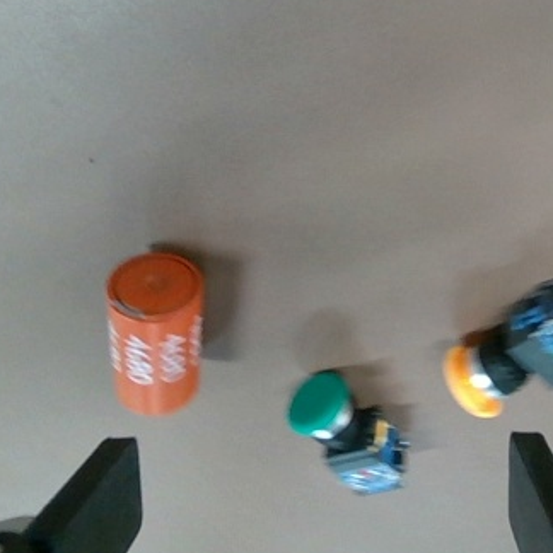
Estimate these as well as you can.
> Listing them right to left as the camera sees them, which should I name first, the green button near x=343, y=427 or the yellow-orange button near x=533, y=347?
The yellow-orange button
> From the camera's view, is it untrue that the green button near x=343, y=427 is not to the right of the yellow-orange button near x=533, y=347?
No
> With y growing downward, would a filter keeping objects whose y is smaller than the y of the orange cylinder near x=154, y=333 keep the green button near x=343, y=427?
No
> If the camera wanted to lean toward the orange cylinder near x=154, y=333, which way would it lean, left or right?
Left
